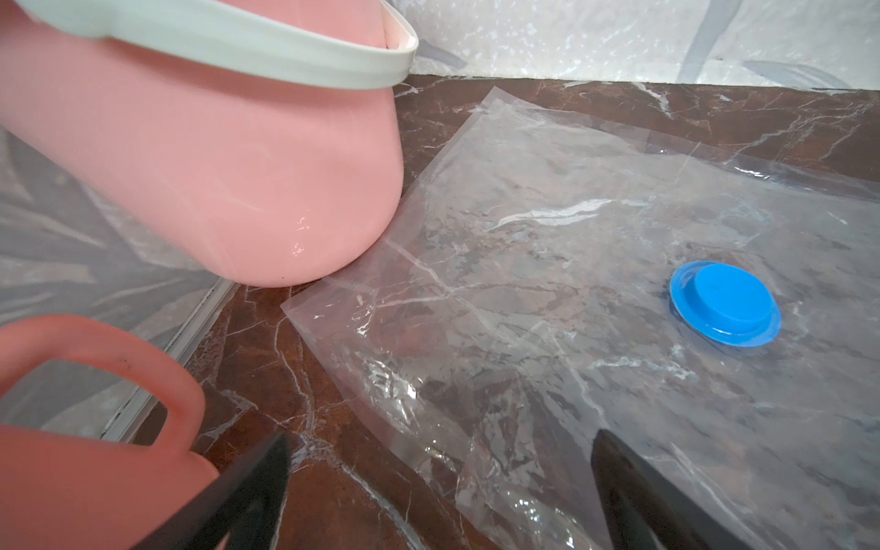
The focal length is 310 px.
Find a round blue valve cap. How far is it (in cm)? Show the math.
Location: (722, 300)
Endpoints: (713, 340), (737, 267)
Size in pixels = sqrt((737 - 713)^2 + (340 - 267)^2) = 77 px
Real size ≈ 4.3 cm
Distance = focal length * real size / size in pixels = 310 * 4.3 / 77 = 17.3 cm
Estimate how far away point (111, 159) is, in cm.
11.2
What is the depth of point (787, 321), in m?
0.168
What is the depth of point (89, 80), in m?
0.087
